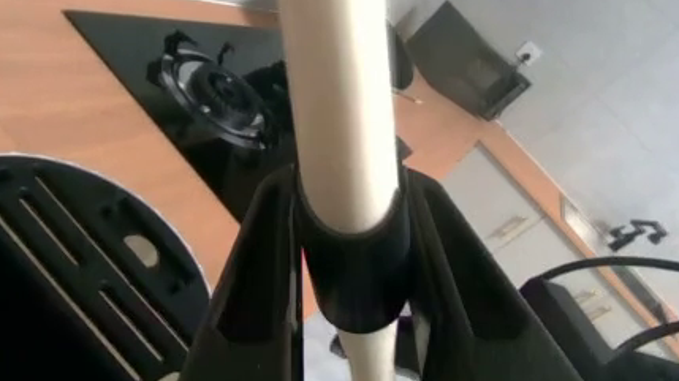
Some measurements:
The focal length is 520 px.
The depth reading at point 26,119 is 495mm.
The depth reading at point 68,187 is 223mm.
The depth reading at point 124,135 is 578mm.
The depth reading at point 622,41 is 1622mm.
